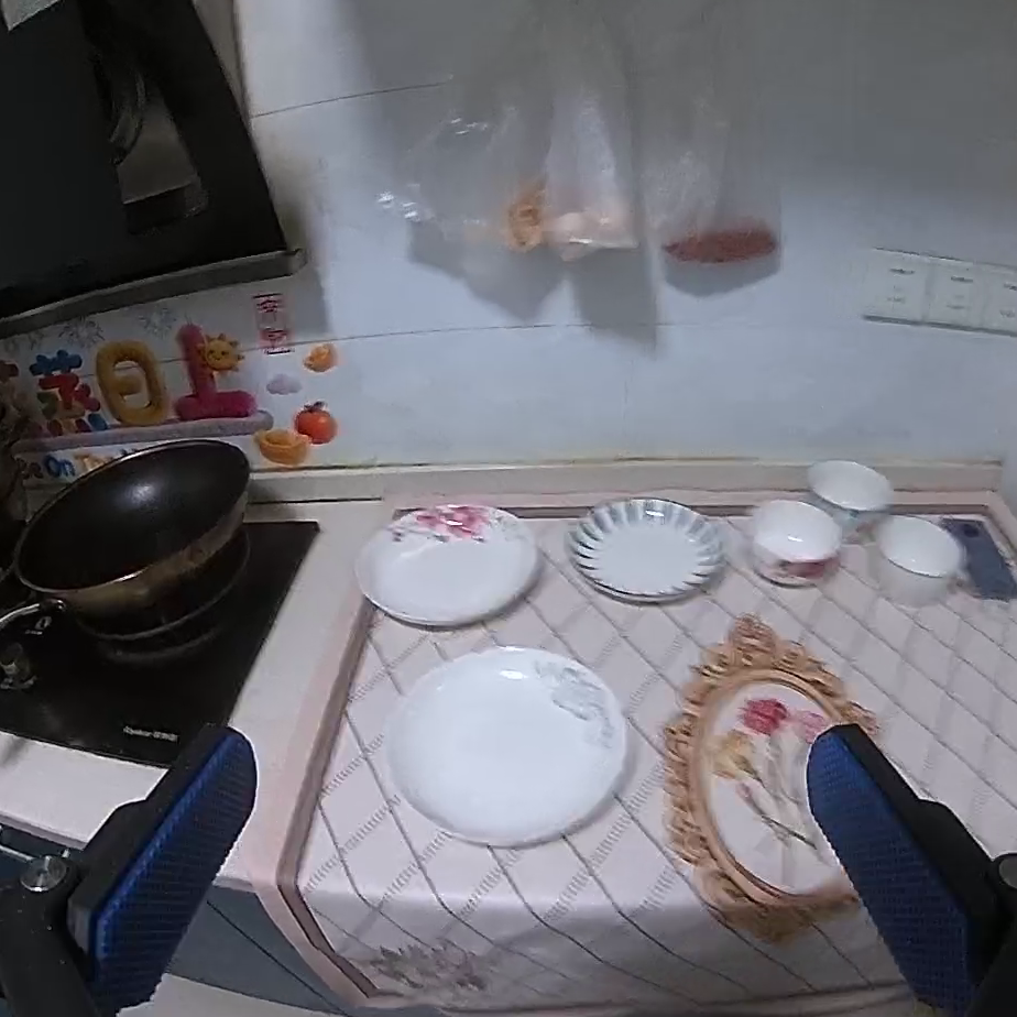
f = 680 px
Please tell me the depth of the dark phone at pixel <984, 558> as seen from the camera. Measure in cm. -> That's 72.5 centimetres.
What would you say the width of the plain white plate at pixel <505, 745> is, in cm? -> It measures about 21.2 centimetres.
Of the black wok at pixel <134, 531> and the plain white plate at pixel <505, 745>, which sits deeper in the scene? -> The farther one is the black wok.
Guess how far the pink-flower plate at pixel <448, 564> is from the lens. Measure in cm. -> Around 79.5 centimetres.
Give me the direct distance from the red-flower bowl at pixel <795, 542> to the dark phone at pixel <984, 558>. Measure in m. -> About 0.288 metres.
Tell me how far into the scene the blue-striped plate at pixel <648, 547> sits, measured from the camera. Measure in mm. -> Around 794 millimetres.
